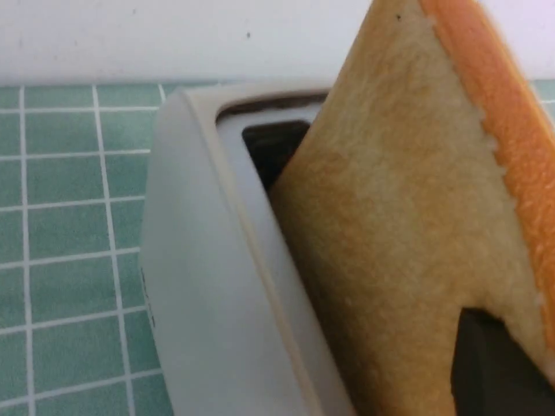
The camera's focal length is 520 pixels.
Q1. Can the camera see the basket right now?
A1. No.

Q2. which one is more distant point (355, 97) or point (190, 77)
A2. Point (190, 77).

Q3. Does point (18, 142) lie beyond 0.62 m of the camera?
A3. No.

